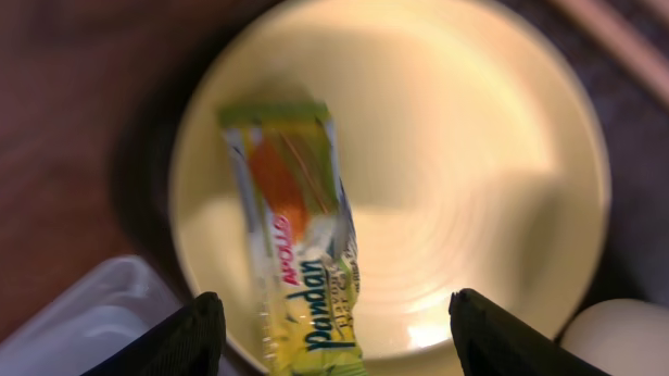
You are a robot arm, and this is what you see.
Could you estimate how far the yellow plate at (474,185) is from the camera? No need to be exact. Write numbers in words. Answer: seventeen centimetres
Where along the depth axis is the wrapper at (293,250), counting from the camera? No need to be exact. Write numbers in words. Answer: sixteen centimetres
Hey, which is nearer the camera, the spot at pixel (553,279) or the spot at pixel (78,185)? Answer: the spot at pixel (553,279)
What's the depth to the spot at pixel (225,15)? No need to be exact. Write numbers in words. Answer: seventeen centimetres
Need depth of the spot at pixel (391,54) from the camera. No need to be exact. Write numbers in words. Answer: sixteen centimetres
